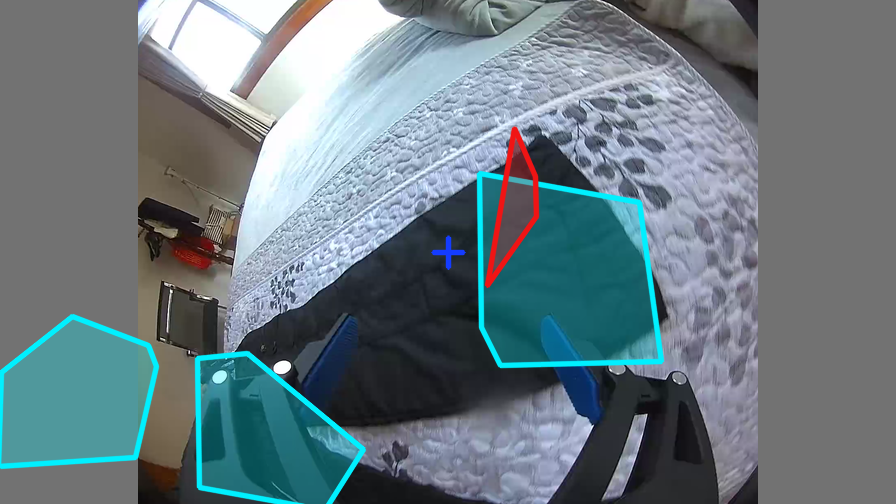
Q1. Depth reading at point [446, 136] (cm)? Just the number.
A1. 31.4

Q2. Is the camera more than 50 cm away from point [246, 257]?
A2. yes

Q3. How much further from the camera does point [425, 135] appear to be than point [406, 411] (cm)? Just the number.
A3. 12.5

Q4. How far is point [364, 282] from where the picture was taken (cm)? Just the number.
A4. 29.9

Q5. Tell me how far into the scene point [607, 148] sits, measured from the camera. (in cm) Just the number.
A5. 19.3

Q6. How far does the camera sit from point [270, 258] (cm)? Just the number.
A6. 56.4

